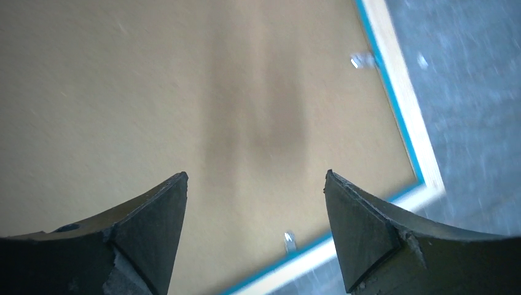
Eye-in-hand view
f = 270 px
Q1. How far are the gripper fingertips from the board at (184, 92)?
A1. 3.3 inches.

